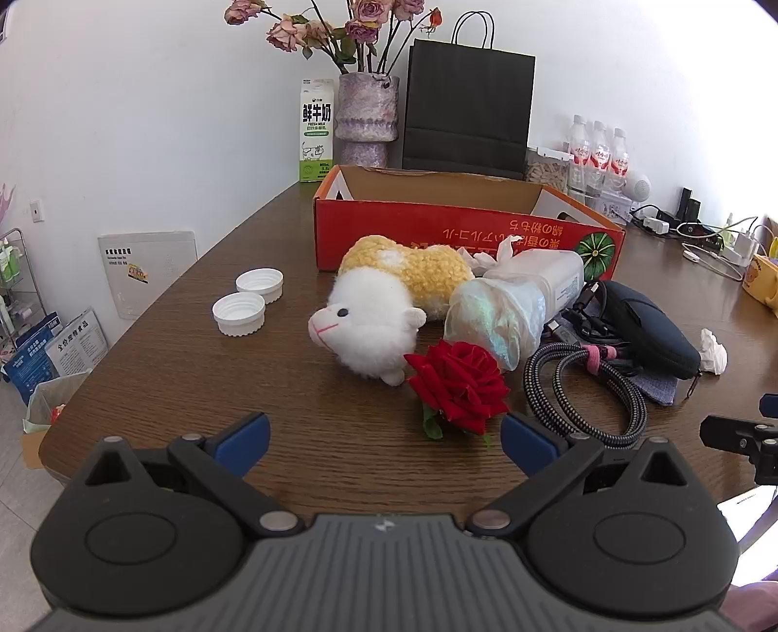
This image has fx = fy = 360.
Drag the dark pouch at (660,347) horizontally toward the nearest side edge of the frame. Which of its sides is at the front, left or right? Right
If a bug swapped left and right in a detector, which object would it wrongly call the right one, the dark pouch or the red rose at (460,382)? The red rose
